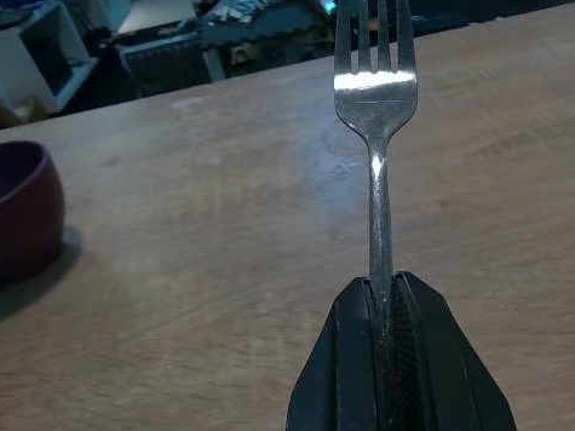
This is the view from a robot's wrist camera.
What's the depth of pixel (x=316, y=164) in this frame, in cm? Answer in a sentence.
Pixel (x=316, y=164) lies at roughly 33.4 cm from the camera.
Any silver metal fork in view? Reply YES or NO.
YES
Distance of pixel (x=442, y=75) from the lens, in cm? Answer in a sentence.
Judging by eye, pixel (x=442, y=75) is 39.8 cm from the camera.
